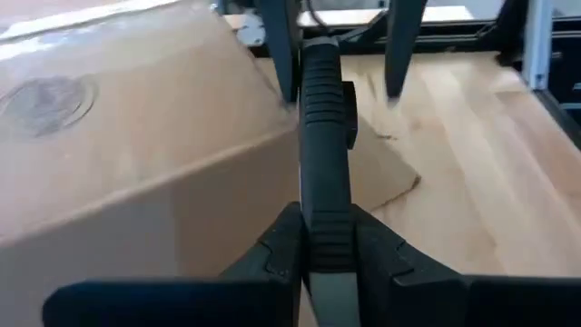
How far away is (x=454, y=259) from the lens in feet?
0.885

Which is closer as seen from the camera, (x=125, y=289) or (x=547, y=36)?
(x=125, y=289)

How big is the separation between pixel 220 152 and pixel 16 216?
0.094m

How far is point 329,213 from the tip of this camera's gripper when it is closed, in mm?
25

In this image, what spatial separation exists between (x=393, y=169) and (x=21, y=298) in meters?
0.325

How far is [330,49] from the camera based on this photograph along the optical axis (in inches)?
4.79

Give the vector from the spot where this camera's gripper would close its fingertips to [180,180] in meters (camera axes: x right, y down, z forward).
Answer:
(-0.066, -0.012, 0.036)

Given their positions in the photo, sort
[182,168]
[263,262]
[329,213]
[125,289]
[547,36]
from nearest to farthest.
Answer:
[125,289], [263,262], [329,213], [182,168], [547,36]

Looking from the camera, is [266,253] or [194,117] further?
[194,117]

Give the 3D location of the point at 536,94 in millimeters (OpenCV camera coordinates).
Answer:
(351, -103, 419)

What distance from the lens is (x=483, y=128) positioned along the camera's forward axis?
1.250 ft

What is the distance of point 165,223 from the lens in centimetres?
15.3

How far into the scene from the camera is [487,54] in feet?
1.625

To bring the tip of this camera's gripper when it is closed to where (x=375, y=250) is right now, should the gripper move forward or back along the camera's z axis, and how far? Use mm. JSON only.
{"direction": "back", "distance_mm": 41}

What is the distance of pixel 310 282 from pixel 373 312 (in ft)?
0.057

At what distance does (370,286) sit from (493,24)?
1.916ft

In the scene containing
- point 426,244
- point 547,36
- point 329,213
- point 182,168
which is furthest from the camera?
point 547,36

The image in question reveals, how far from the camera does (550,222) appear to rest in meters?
0.288

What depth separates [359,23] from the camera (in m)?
0.547

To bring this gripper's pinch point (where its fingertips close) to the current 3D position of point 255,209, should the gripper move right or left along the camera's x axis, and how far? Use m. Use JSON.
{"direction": "left", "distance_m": 0.032}

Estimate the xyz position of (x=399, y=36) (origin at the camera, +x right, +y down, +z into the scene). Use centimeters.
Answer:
(4.0, -4.8, 10.9)

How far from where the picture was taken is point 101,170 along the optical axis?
146mm

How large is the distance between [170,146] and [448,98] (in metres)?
0.406

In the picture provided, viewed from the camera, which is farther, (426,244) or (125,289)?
(426,244)

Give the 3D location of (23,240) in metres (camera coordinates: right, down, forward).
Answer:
(-0.117, 0.032, 0.126)

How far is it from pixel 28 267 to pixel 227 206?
9.2cm

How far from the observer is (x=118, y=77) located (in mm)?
189
